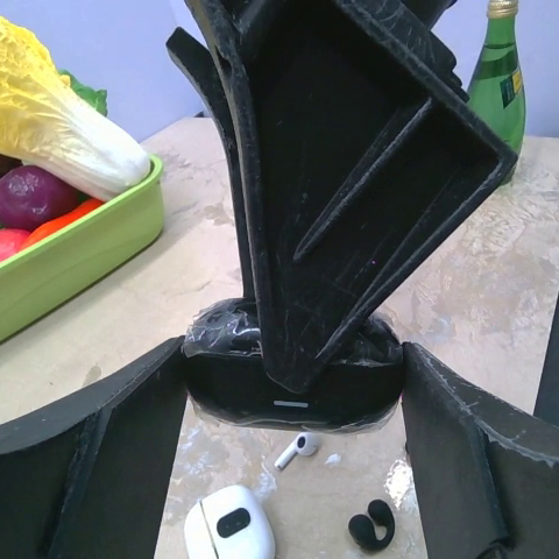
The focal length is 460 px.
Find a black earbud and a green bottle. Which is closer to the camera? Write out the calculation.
Black earbud: at (362, 532), depth ≈ 24.8 cm
Green bottle: at (496, 101), depth ≈ 46.1 cm
Depths: 24.8 < 46.1
Closer to the camera: black earbud
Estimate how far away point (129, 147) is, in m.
0.465
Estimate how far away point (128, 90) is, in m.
0.770
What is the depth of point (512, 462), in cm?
6.6
